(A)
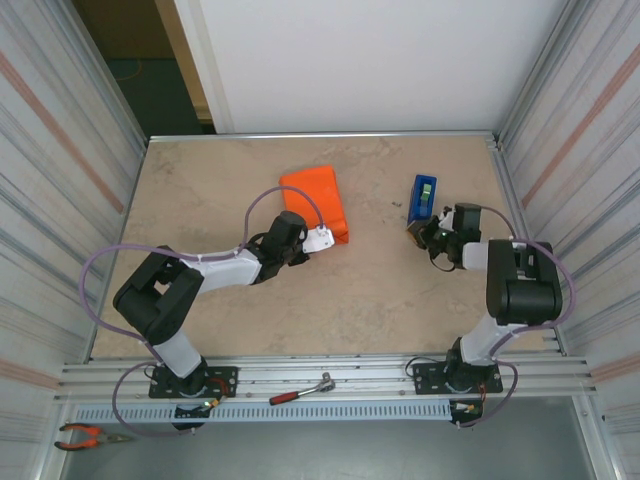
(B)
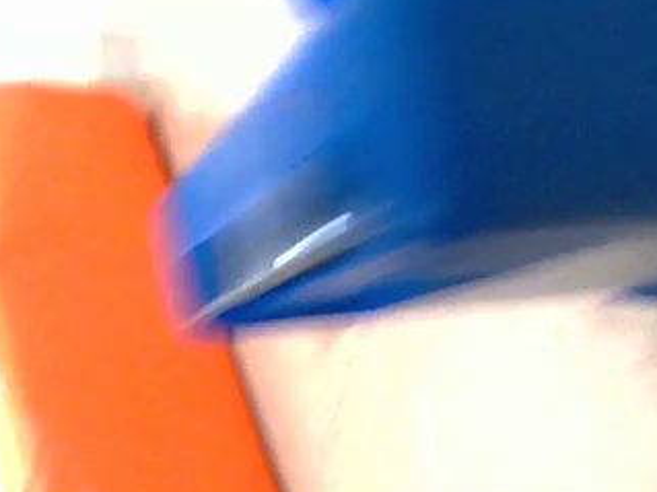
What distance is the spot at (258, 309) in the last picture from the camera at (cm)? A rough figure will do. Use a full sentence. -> Relative to the camera, the spot at (258, 309) in the last picture sits at a depth of 6 cm.
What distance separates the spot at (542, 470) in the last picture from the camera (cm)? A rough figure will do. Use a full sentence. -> Along the camera's viewing axis, the spot at (542, 470) in the last picture is 14 cm out.
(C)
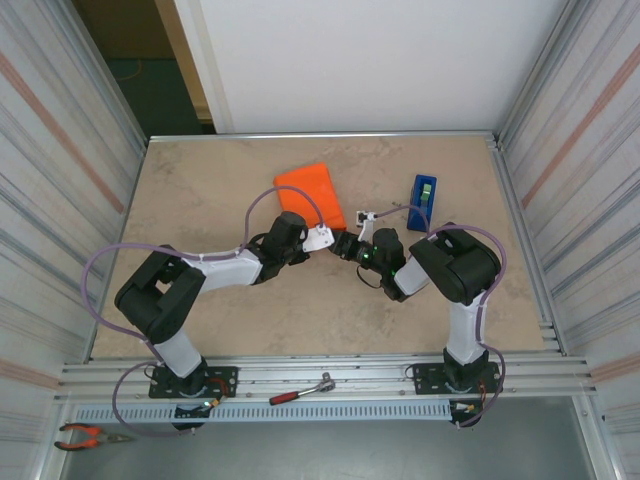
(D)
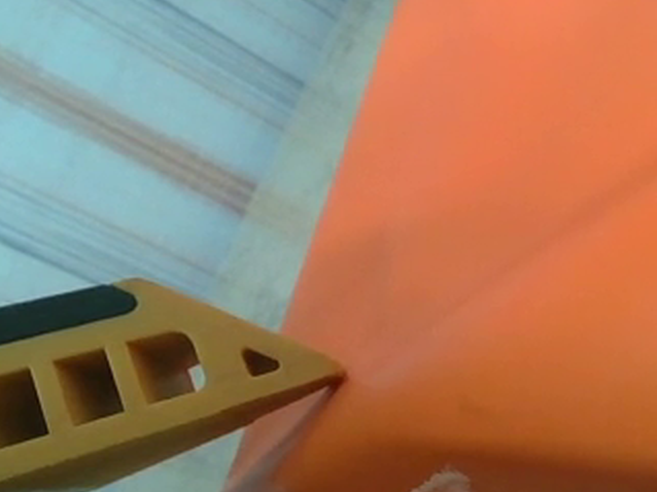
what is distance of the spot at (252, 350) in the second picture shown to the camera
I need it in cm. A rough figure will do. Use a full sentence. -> The z-distance from the camera to the spot at (252, 350) in the second picture shown is 27 cm.
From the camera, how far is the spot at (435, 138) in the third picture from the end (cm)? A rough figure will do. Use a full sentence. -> The distance between the lens and the spot at (435, 138) in the third picture from the end is 4 cm.
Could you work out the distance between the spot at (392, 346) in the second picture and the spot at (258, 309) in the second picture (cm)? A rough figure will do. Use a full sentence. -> The 3D distance between the spot at (392, 346) in the second picture and the spot at (258, 309) in the second picture comes to 12 cm.
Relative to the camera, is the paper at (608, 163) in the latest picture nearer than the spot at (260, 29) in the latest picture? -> Yes
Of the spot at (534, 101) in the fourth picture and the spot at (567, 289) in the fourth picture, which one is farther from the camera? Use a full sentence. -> For the spot at (567, 289) in the fourth picture versus the spot at (534, 101) in the fourth picture, the deeper object is the spot at (534, 101) in the fourth picture.
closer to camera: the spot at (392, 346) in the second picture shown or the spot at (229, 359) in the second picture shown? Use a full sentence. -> Of the two, the spot at (392, 346) in the second picture shown and the spot at (229, 359) in the second picture shown, the one nearest the camera is the spot at (392, 346) in the second picture shown.
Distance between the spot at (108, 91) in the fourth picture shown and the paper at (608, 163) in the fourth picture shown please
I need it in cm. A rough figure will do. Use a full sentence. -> Measured in 3D, the distance from the spot at (108, 91) in the fourth picture shown to the paper at (608, 163) in the fourth picture shown is 64 cm.
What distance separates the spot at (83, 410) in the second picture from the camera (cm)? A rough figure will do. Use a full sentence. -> The camera sees the spot at (83, 410) in the second picture at a depth of 25 cm.
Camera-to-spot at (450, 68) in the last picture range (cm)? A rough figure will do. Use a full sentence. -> The spot at (450, 68) in the last picture has a depth from the camera of 17 cm.
